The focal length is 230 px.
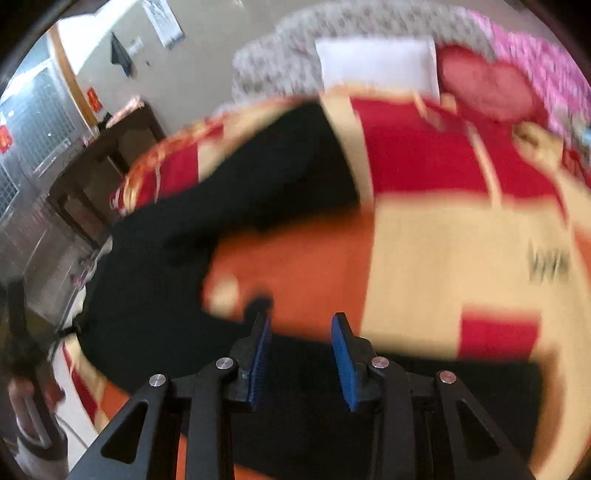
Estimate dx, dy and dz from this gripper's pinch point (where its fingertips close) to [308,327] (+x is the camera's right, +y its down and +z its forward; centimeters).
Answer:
(0.8, 1.3, 3.8)

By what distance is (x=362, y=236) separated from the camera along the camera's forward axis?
19.4 cm

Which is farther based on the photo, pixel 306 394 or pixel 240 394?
pixel 306 394

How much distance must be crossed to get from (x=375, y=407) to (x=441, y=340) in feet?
0.350

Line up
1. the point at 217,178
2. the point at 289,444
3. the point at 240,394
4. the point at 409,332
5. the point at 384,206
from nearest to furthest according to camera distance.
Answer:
the point at 240,394, the point at 289,444, the point at 409,332, the point at 384,206, the point at 217,178

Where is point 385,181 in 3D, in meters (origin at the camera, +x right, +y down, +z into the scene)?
(0.085, -0.078, 0.198)

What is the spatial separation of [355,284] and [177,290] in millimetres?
173

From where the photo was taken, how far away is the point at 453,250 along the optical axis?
15.5 centimetres

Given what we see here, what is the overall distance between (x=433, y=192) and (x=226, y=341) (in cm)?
22.0

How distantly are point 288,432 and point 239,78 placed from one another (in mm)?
1069

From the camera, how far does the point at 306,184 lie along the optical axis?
19.4cm

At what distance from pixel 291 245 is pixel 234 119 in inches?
13.45

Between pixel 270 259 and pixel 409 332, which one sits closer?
pixel 409 332

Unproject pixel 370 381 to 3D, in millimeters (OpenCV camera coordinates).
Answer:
(25, 40, 67)

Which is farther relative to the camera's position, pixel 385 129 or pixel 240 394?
pixel 385 129

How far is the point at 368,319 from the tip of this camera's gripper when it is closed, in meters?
0.060

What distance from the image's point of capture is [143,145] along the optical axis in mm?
1423

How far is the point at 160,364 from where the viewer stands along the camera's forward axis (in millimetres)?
169

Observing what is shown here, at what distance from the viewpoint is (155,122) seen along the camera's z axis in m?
1.261

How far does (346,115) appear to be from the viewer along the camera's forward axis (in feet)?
0.995

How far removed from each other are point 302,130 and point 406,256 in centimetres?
14.3

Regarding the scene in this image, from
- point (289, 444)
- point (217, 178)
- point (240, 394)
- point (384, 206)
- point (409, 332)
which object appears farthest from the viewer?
point (217, 178)

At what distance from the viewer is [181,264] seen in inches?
9.06

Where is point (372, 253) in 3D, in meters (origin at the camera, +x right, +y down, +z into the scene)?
(0.063, -0.007, 0.185)

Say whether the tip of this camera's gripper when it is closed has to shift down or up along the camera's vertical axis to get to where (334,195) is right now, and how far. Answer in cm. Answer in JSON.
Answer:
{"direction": "up", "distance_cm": 9.6}

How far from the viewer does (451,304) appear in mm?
141

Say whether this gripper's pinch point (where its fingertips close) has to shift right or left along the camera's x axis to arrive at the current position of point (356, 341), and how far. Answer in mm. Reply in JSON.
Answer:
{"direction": "right", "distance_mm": 23}
